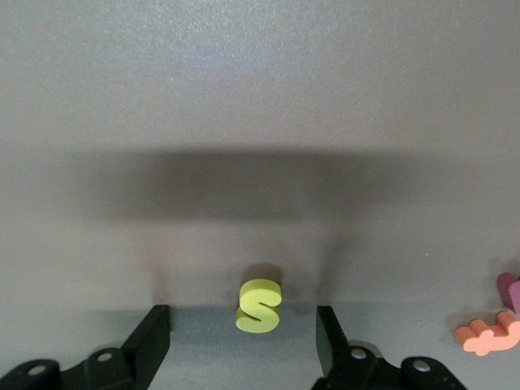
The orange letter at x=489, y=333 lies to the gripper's right.
